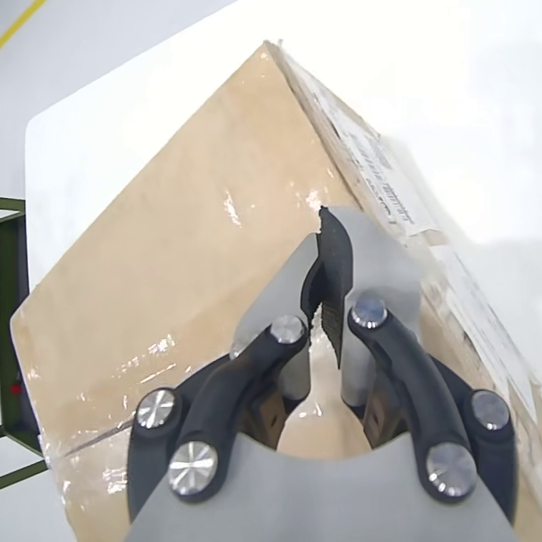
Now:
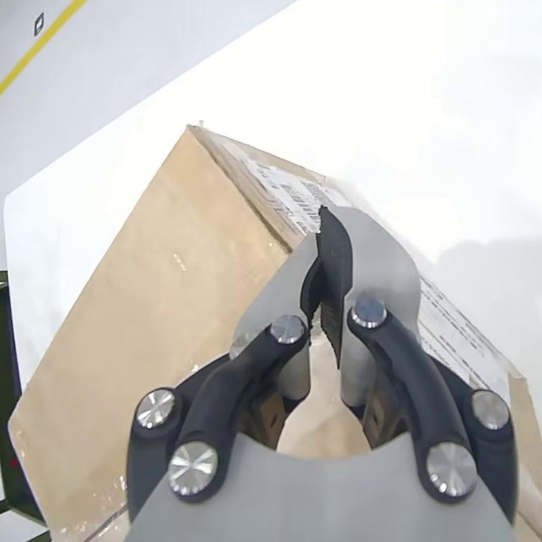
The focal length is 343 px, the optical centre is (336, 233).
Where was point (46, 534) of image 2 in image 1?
[42, 462]
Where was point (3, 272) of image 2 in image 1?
[21, 201]
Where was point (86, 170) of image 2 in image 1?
[117, 99]
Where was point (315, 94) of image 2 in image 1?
[387, 36]
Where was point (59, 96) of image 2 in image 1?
[84, 30]
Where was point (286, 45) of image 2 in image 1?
out of view
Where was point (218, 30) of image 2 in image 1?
out of view
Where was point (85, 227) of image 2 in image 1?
[112, 160]
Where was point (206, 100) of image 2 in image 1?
[259, 33]
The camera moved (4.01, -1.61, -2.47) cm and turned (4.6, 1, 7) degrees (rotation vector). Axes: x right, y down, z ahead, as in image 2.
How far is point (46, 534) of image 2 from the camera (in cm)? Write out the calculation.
Match in image 1: (42, 462)
Lens distortion: too large to triangulate
Estimated depth: about 71.1 cm
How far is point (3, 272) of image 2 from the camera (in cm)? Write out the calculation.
Match in image 1: (21, 201)
Lens distortion: too large to triangulate
Estimated depth: about 79.5 cm
